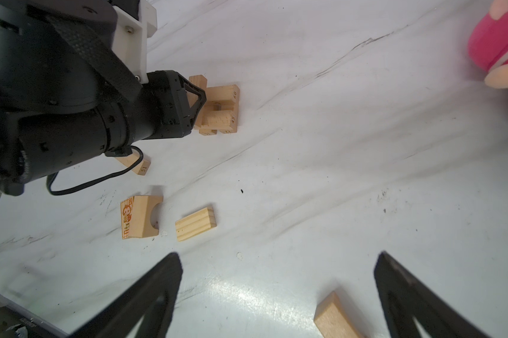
In 'from the camera, the tower @ (x=220, y=108) is on the ___ of the curved block @ (x=335, y=318)', which option is incorrect, right or left?
A: right
B: left
A
After a horizontal flip of the image, would the tower @ (x=220, y=108) sit on the right side of the curved block @ (x=335, y=318)?
A: no
B: yes
B
With equal real widths, which would appear narrower in the image: the curved block @ (x=335, y=318) or the tower @ (x=220, y=108)?
A: the tower
B: the curved block
A
